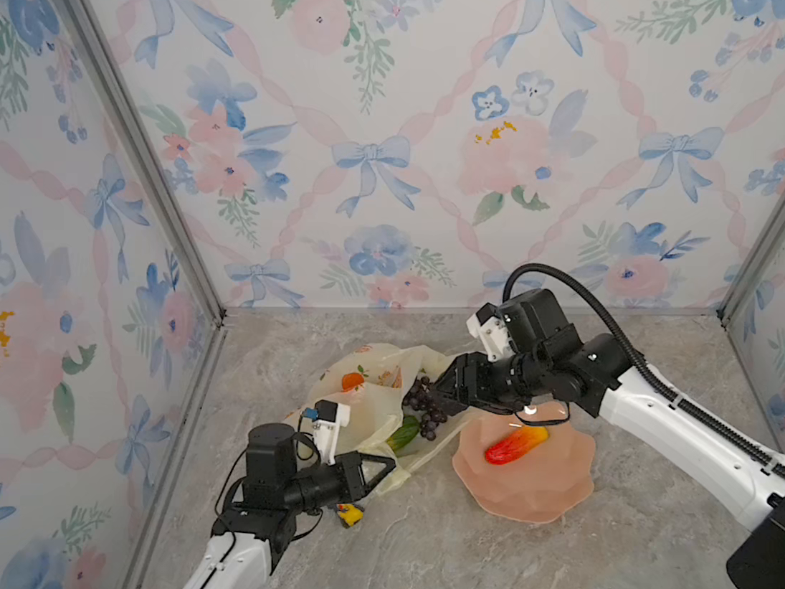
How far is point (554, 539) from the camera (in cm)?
90.9
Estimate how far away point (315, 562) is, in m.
0.876
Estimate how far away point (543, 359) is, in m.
0.646
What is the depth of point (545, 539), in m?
0.908
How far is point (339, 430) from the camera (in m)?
0.761
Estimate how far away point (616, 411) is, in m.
0.556
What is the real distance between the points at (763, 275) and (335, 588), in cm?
107.5
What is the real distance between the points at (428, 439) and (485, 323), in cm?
34.8
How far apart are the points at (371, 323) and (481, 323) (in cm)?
53.0
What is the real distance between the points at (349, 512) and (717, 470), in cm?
60.3
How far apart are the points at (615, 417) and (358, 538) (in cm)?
52.6
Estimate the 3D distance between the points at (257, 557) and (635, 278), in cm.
100.4
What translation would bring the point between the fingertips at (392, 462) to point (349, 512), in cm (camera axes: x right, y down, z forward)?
-8.1, 10.1, 9.2
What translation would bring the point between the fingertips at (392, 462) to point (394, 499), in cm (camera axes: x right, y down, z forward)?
-0.9, 8.9, 13.3
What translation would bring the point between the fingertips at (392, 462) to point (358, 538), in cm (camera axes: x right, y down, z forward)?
-6.6, 14.4, 8.9
